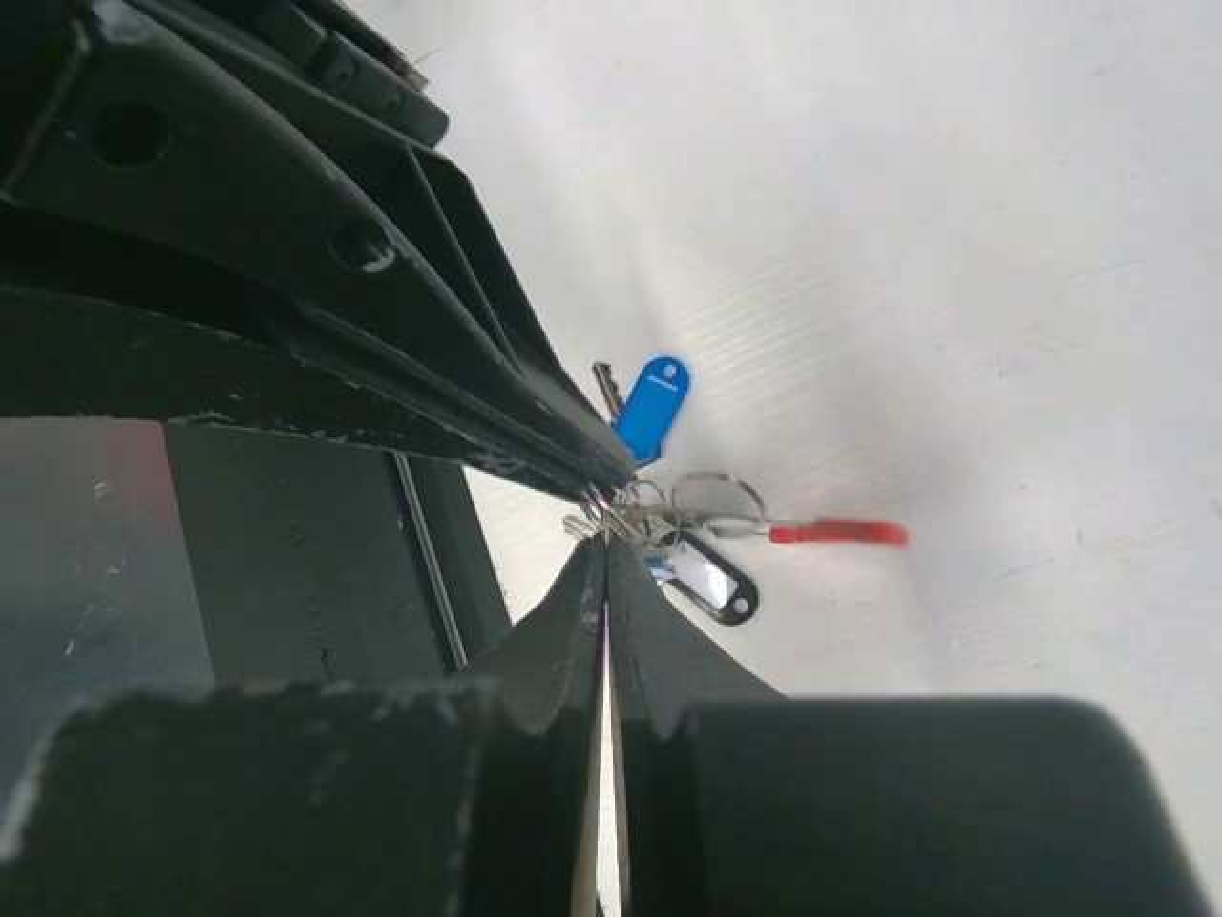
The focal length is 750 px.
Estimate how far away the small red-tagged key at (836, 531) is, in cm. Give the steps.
Actual size: about 5.2 cm
Edges: (770, 529), (907, 534)
Apparent size = sqrt((907 - 770)^2 + (534 - 529)^2) = 137 px
Distance from the camera = focal length * actual size / apparent size = 750 * 5.2 / 137 = 28.5 cm
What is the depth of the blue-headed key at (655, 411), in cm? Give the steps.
Actual size: about 2.1 cm
Edges: (629, 398), (673, 420)
Apparent size = sqrt((673 - 629)^2 + (420 - 398)^2) = 49 px
Distance from the camera = focal length * actual size / apparent size = 750 * 2.1 / 49 = 32.1 cm
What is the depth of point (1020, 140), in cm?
28.9
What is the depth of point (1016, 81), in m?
0.292
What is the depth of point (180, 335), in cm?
10.0
